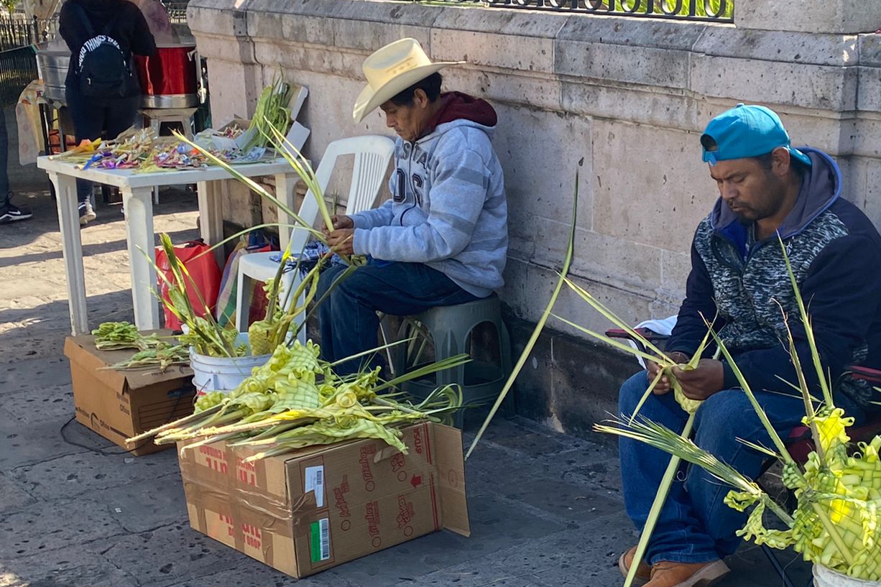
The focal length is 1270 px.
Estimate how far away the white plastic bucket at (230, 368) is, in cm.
461.7
